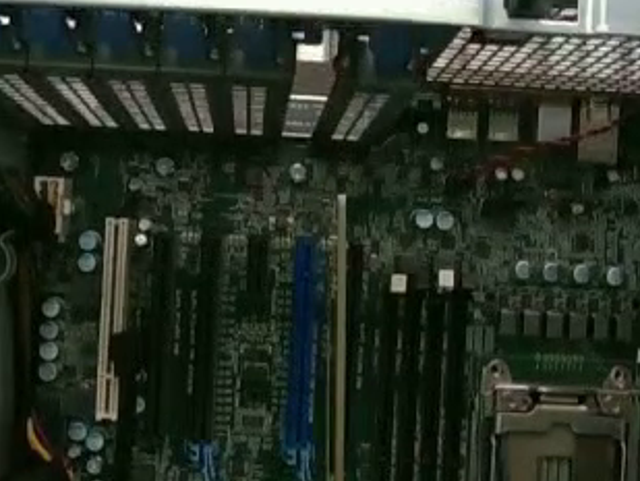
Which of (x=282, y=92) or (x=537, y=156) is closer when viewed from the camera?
(x=282, y=92)

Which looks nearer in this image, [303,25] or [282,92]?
[303,25]

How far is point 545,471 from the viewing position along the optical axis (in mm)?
362

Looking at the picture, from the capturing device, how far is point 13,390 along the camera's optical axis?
341 millimetres

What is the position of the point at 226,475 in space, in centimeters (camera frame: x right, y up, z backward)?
(-4.1, -10.4, -35.3)

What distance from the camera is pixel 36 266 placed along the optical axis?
34.0cm

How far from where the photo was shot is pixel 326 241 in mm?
362

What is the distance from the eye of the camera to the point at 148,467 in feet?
1.150

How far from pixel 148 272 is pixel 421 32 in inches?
6.66

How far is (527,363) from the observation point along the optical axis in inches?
14.45

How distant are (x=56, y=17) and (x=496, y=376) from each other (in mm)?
237

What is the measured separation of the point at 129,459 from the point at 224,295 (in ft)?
0.272

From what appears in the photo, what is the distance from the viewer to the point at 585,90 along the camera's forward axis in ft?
1.109

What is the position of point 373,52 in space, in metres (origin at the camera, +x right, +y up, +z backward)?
(0.016, 0.057, -0.253)

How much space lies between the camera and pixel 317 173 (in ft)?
1.199

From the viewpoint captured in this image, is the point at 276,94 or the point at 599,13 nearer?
the point at 599,13

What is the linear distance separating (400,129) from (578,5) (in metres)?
0.151
